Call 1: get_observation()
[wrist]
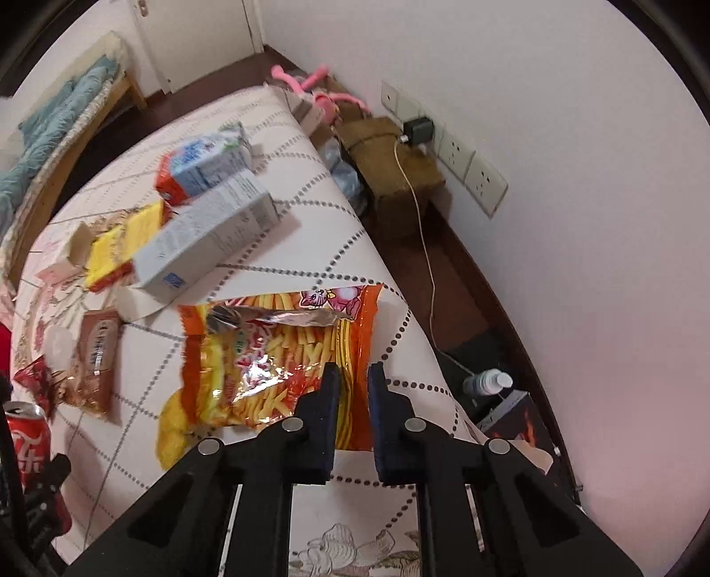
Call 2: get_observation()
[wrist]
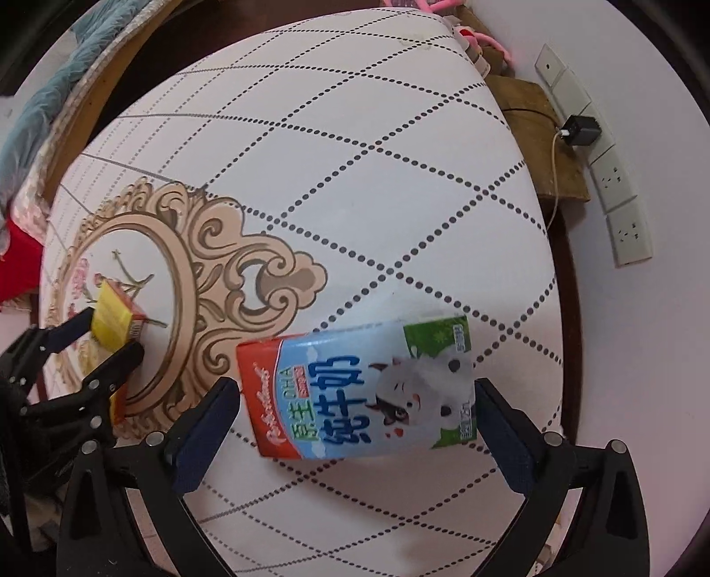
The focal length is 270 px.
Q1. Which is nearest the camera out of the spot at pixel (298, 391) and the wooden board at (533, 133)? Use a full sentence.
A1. In this photo, of the spot at pixel (298, 391) and the wooden board at (533, 133), the one closer to the camera is the spot at pixel (298, 391).

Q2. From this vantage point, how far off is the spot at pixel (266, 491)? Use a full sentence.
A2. The picture puts the spot at pixel (266, 491) at a depth of 13.7 cm.

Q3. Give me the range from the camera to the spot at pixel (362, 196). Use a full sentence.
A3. From the lens, the spot at pixel (362, 196) is about 13.9 cm away.

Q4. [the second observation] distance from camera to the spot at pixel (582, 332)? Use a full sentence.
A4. From the lens, the spot at pixel (582, 332) is about 40.6 cm away.

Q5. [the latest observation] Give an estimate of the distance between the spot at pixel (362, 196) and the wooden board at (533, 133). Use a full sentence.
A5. The vector from the spot at pixel (362, 196) to the wooden board at (533, 133) has a length of 42.5 cm.

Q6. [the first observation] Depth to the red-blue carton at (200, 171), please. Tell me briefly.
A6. The depth of the red-blue carton at (200, 171) is 18.4 cm.

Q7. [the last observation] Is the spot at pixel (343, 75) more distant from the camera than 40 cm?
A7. Nope.

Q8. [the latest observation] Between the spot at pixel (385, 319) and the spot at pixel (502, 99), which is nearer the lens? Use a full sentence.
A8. Between the spot at pixel (502, 99) and the spot at pixel (385, 319), the lens is nearest to the spot at pixel (385, 319).

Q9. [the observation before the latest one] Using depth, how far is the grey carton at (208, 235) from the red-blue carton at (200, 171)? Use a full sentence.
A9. The red-blue carton at (200, 171) lies at a distance from the grey carton at (208, 235) of about 8.7 cm.

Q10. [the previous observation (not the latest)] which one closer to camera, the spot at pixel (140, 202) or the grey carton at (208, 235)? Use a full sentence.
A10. Of the spot at pixel (140, 202) and the grey carton at (208, 235), the one in front from the camera's view is the grey carton at (208, 235).

